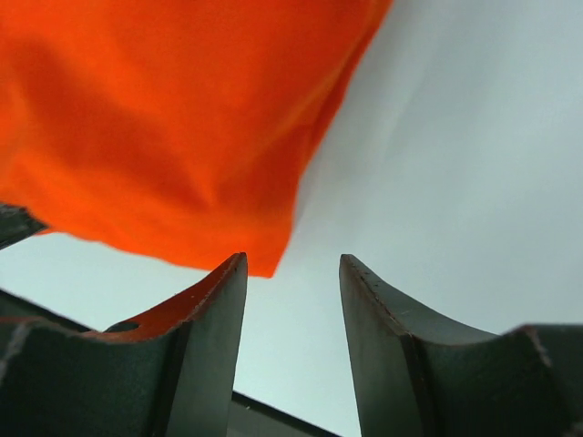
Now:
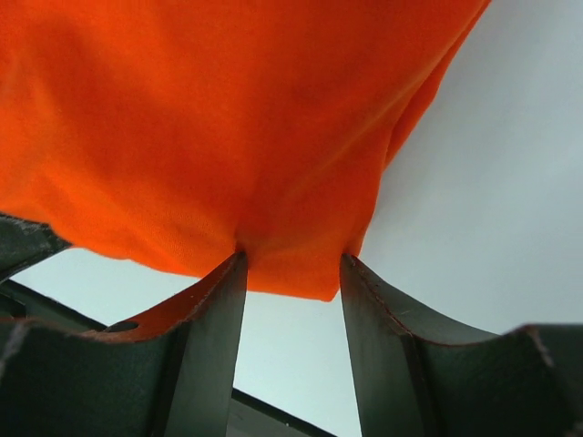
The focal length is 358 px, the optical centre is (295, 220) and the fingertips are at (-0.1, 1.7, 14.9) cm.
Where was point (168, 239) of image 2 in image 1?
[128, 223]
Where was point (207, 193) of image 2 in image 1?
[159, 181]
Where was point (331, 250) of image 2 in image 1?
[265, 230]
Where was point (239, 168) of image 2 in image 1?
[184, 160]
